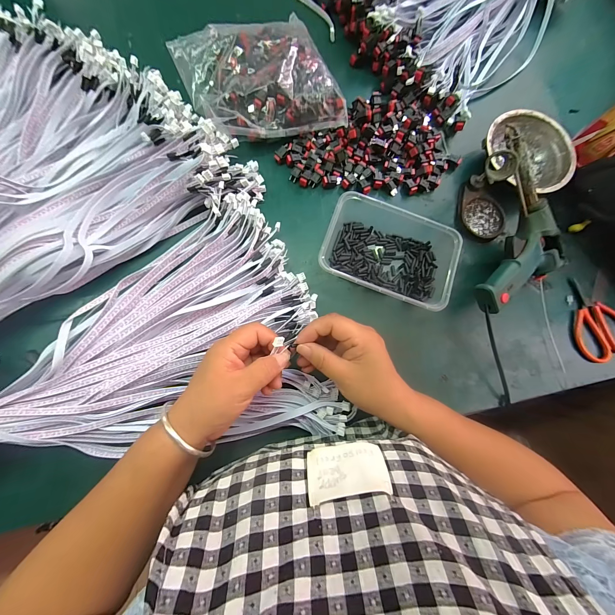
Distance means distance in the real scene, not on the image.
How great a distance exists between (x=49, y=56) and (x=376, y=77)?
429 mm

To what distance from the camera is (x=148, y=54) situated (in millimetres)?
379

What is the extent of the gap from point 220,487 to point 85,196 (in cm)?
34.5

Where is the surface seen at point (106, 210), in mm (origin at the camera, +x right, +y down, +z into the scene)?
(-236, -114, 312)

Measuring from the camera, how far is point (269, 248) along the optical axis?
1.084ft

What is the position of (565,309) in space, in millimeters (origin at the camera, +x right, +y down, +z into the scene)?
(352, 2, 362)

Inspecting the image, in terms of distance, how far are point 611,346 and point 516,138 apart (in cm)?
29.2

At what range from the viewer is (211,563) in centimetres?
15.5

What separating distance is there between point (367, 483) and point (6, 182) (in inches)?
17.98

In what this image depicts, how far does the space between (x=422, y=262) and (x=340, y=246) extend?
0.114 meters

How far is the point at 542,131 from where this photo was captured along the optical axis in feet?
1.259

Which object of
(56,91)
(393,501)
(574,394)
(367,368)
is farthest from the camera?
(574,394)

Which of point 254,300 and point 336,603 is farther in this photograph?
point 254,300

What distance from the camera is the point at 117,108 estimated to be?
329 millimetres

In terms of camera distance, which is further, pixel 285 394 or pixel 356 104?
pixel 356 104

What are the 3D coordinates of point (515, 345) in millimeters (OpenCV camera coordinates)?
(273, 50, 349)

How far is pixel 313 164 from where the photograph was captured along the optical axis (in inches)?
14.37

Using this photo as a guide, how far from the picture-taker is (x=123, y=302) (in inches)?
11.61

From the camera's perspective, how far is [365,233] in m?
0.358

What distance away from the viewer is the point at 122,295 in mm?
299

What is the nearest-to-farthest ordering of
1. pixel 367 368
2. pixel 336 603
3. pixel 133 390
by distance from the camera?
pixel 336 603, pixel 367 368, pixel 133 390

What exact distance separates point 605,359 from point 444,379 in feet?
0.687
